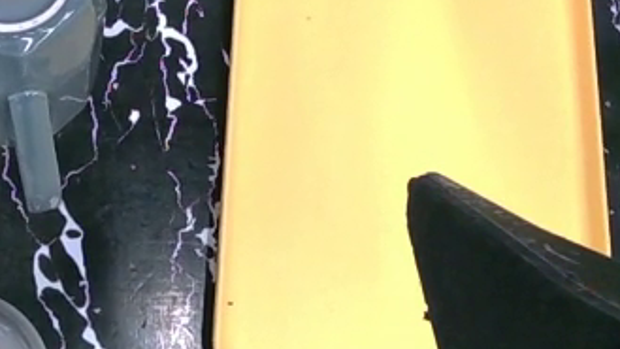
<question>If you were moving the grey faceted mug instead, would you move it right or left, as the camera sees it, to put it dead centre?</question>
<answer>right</answer>
<question>Seen from the wrist camera, if the arm fetches the grey faceted mug and brings it back to the gripper's starting point, is the trip out a move to the left?</question>
<answer>yes</answer>
